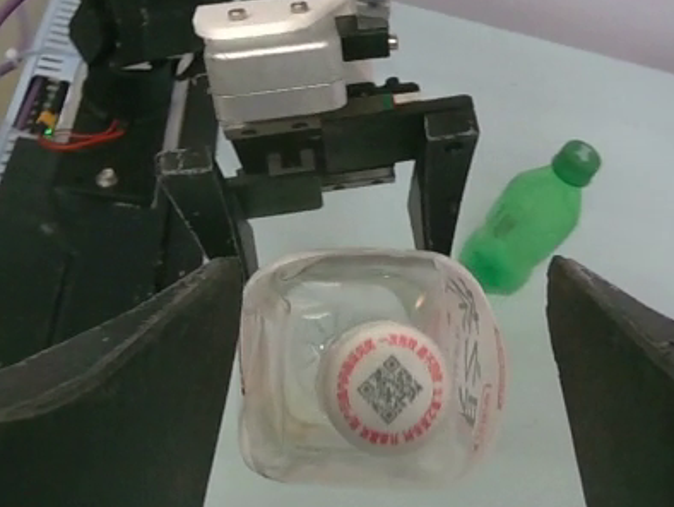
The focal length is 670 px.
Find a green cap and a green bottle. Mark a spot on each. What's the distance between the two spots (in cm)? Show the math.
Green cap: pixel (579, 160), depth ~ 46.8 cm
Green bottle: pixel (532, 216), depth ~ 49.8 cm
Difference in the image plane ~ 4.8 cm
Depth difference = 49.8 - 46.8 = 3.0 cm
Distance = sqrt(difference in the image plane**2 + depth difference**2) = sqrt(4.8**2 + 3.0**2) = 5.7 cm
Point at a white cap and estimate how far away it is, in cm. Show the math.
Pixel: (384, 386)
Edge pixels: (384, 321), (384, 453)
Size in pixels = 453 - 321 = 132 px
Real size ~ 3.0 cm
Distance = focal length * real size / size in pixels = 670 * 3.0 / 132 = 15.2 cm
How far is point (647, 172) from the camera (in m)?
0.765
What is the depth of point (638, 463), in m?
0.094
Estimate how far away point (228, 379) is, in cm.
14.2
